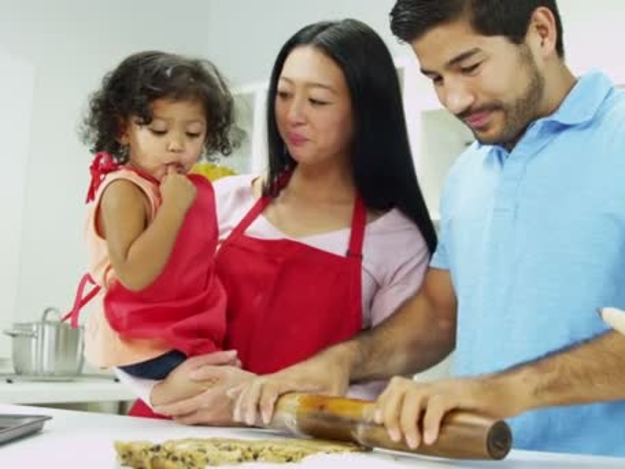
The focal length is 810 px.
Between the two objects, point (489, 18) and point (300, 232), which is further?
point (300, 232)

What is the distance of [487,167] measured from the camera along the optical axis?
137cm

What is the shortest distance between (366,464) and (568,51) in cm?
232

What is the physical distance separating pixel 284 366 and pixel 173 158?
41 centimetres

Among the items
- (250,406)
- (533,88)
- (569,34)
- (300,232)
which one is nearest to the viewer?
(250,406)

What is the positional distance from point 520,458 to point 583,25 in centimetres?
225

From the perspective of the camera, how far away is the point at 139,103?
141cm

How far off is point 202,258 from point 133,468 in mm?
667

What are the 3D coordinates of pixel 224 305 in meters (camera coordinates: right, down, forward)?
(-0.15, 0.12, 1.39)

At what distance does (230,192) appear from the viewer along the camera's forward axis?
1.60m

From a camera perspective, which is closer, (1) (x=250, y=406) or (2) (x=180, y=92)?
(1) (x=250, y=406)

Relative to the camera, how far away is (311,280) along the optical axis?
4.73 feet

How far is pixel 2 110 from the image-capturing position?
111 inches

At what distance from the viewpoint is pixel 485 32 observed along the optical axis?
1232 millimetres

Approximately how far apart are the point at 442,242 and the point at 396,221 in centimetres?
12

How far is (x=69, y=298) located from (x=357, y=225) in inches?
74.0

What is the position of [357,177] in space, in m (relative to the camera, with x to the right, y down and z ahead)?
(0.08, -0.11, 1.53)

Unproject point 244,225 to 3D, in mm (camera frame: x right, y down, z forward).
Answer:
(-126, -17, 1519)

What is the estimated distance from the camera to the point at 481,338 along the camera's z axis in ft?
4.04

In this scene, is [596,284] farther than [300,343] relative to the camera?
No

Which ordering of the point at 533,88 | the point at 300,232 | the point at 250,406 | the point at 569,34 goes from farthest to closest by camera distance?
the point at 569,34 → the point at 300,232 → the point at 533,88 → the point at 250,406

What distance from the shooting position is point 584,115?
1.21 metres

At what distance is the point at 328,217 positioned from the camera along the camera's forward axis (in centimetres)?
151
